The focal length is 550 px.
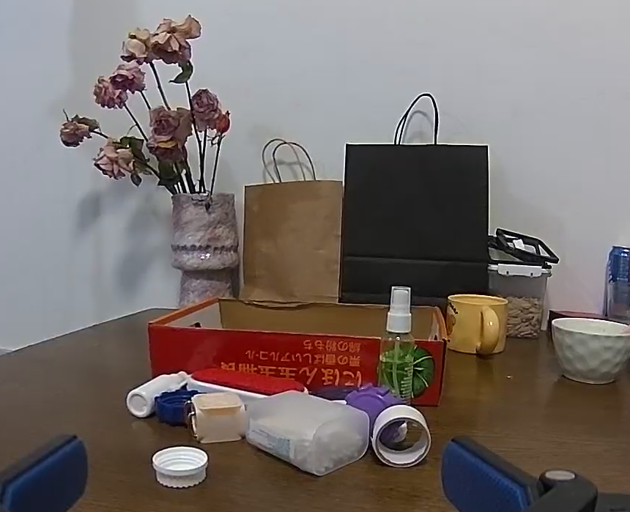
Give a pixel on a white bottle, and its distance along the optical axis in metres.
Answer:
(152, 393), 0.500 metres

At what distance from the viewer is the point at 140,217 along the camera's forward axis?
1.184m

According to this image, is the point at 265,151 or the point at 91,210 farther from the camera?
the point at 91,210

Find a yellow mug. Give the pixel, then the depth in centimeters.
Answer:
[478,324], 76.6 centimeters

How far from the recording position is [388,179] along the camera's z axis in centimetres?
93.7

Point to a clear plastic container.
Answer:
[310, 432]

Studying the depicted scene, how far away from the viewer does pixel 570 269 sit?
965mm

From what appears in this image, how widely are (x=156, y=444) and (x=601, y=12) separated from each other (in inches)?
42.53

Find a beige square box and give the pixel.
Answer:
(220, 417)

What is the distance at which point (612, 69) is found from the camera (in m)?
0.913

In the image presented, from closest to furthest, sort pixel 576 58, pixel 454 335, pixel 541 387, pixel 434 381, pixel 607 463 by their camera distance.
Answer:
pixel 607 463 < pixel 434 381 < pixel 541 387 < pixel 454 335 < pixel 576 58

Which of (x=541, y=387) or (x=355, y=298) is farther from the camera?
(x=355, y=298)

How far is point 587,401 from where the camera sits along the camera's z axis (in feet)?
1.816

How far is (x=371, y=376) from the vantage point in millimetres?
560

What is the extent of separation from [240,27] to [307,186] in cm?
39.5

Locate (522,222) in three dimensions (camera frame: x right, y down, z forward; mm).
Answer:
(394, -69, 984)

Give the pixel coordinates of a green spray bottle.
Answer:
(398, 348)

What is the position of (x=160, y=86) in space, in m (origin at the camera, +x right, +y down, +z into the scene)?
(-0.336, -0.382, 1.142)

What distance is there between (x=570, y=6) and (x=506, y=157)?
35.3 cm

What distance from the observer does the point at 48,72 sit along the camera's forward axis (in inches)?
48.42

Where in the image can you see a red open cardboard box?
(288, 359)

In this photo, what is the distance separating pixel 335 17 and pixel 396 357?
804 millimetres

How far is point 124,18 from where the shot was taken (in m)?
1.168
